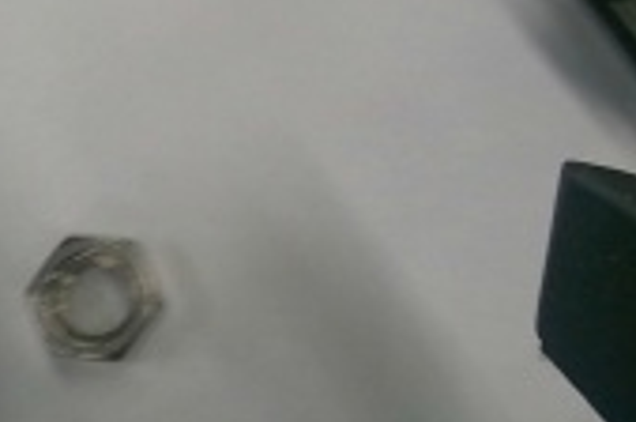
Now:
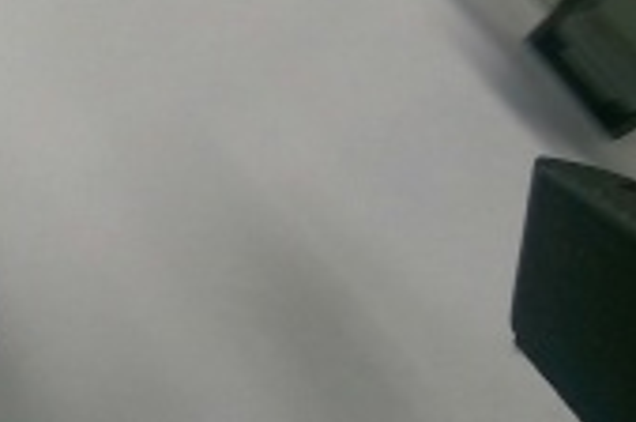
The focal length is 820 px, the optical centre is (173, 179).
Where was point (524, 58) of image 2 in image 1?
[572, 10]
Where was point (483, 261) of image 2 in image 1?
[509, 228]
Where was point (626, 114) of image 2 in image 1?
out of view
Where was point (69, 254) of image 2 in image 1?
[64, 189]
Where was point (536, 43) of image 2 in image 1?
out of view
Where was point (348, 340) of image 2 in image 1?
[354, 301]
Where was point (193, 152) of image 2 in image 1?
[204, 90]
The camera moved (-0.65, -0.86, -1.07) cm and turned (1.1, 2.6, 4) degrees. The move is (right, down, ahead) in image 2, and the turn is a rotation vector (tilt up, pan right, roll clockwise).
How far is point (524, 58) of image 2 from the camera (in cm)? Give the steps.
Match in image 1: (572, 10)
Lens distortion: small
Without the rotation = (572, 10) rotated by (-1.1, -2.6, -4) degrees = (514, 4)
Shift in y = 4 − 58 = -54 px
Pixels from centre = 4 − 179 = -175 px
Depth = (focal length × move down − pixels from centre × move ahead) / shift = (820 × (-0.86) − (-175) × (-1.07)) / (-54) = (-705.2 − 187.25) / (-54) = -892.45 / (-54) = 16.5 cm
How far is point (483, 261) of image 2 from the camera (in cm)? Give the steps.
Match in image 1: (509, 228)
Lens distortion: small
Without the rotation = (509, 228) rotated by (-1.1, -2.6, -4) degrees = (470, 221)
Shift in y = 221 − 261 = -40 px
Pixels from centre = 221 − 179 = 42 px
Depth = (focal length × move down − pixels from centre × move ahead) / shift = (820 × (-0.86) − 42 × (-1.07)) / (-40) = (-705.2 − (-44.94)) / (-40) = -660.26 / (-40) = 16.5 cm
